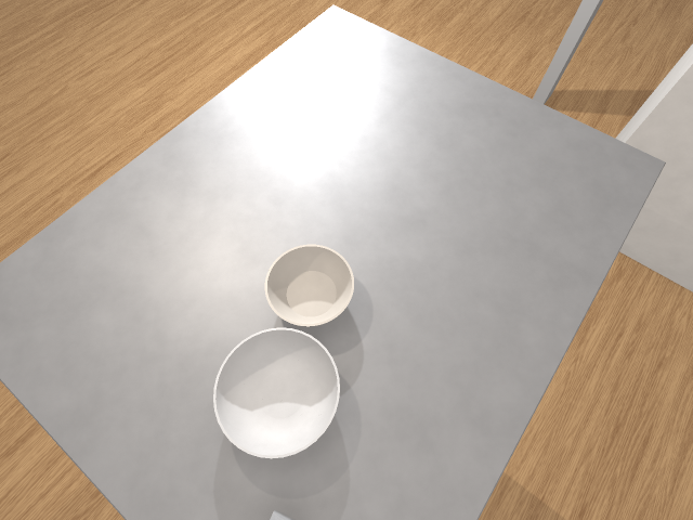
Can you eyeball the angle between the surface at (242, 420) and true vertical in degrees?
49

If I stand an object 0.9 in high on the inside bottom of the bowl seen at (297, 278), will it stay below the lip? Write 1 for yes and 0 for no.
1

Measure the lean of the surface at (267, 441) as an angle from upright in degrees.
47

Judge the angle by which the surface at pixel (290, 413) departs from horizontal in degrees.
1

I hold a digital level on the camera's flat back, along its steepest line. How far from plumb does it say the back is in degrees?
63

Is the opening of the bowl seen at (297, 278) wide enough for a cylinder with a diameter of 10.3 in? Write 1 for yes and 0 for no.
0

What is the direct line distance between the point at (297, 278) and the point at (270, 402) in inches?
7.2

